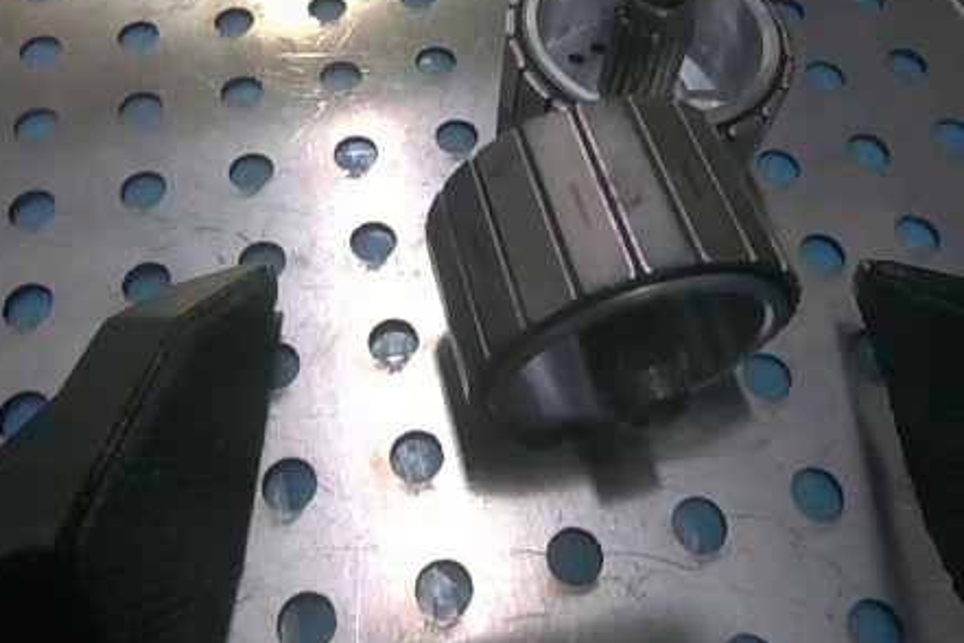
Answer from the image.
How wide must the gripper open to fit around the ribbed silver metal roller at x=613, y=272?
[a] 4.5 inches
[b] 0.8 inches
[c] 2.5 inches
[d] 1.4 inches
d
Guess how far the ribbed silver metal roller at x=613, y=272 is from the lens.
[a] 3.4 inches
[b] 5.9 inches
a
